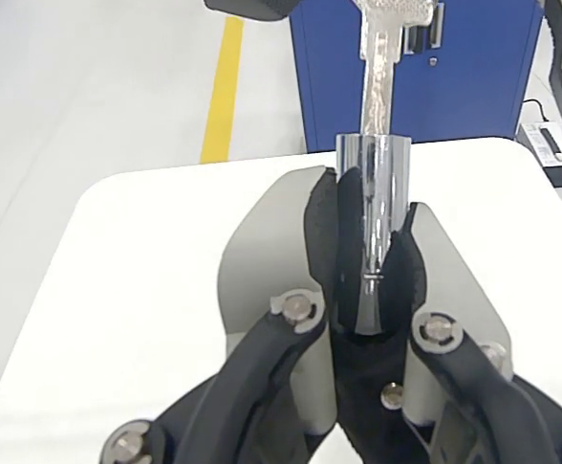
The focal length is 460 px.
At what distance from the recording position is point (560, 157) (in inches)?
52.67

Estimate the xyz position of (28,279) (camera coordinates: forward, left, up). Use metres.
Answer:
(1.399, 0.695, -0.131)

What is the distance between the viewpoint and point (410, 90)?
1140 millimetres

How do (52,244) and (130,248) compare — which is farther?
(52,244)

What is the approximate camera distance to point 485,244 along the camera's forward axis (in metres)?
0.477

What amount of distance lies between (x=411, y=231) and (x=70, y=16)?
3.171 meters

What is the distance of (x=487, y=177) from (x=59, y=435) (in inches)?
20.25

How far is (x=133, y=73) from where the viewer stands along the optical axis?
218.6cm

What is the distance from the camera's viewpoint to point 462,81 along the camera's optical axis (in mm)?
1120

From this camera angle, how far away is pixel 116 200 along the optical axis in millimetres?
626

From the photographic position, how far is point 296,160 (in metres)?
0.629

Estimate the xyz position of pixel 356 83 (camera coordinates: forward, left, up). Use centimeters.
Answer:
(112.9, -18.6, 37.4)

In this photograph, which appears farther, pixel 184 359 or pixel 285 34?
pixel 285 34

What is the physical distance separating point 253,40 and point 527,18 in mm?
1519

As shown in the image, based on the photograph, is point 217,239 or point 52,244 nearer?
point 217,239

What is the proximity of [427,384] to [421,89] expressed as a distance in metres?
1.173

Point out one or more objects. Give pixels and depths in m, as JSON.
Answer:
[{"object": "hall floor", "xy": [24, 82], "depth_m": 2.266}, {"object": "lock cylinder", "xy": [373, 178], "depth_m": 0.110}]

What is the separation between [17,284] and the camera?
4.577ft
